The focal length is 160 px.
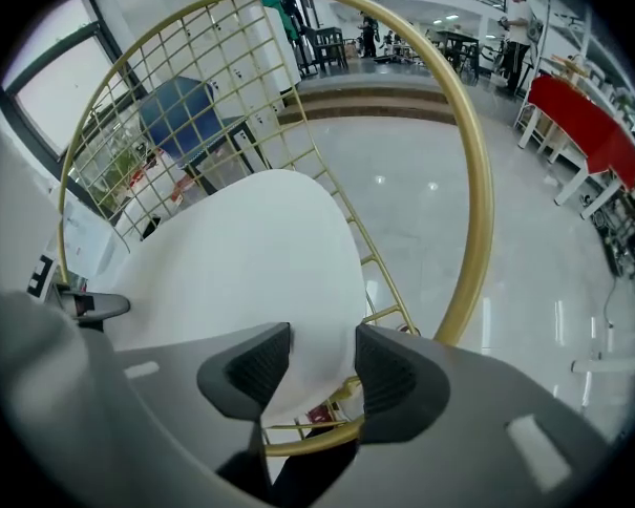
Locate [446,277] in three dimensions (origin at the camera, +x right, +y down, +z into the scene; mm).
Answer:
(487, 94, 497)

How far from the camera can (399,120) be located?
0.994 m

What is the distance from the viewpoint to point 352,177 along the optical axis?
0.798 meters

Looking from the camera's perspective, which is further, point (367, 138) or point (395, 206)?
point (367, 138)

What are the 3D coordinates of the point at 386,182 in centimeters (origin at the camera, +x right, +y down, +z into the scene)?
(35.9, -37.3, 73.7)

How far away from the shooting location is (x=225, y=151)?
3.361 feet

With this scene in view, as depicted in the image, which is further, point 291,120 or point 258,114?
point 291,120

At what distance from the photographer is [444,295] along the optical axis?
476 millimetres

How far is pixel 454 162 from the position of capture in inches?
27.73

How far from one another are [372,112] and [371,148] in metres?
0.603

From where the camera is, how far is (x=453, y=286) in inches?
18.80

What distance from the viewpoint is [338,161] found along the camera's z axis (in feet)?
2.899

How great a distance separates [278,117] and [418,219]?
1663 mm

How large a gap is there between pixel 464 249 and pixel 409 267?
272 mm

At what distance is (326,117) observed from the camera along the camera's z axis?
1207mm

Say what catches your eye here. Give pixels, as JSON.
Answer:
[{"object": "red table", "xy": [586, 133]}, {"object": "gold seat ring", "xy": [475, 195]}]

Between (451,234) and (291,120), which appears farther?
(291,120)

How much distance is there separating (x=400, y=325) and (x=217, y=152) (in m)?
1.572
